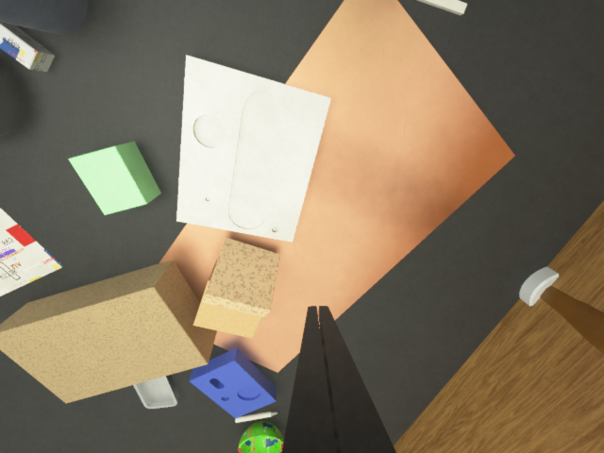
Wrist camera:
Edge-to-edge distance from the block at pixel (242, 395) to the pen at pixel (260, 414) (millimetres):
43
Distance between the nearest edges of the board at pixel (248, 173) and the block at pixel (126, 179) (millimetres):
25
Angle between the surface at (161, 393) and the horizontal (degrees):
0
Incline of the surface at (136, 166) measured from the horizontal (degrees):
90
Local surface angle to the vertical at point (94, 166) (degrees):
90
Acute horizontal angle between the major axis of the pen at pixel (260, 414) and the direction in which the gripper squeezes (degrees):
8
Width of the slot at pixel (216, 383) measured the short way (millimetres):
16
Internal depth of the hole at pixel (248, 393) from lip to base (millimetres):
5
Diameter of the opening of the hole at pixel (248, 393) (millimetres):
42
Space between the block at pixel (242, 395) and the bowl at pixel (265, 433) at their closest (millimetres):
63
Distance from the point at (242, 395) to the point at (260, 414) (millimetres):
104
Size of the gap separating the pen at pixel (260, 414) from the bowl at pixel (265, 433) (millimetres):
14
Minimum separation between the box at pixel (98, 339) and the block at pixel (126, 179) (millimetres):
93
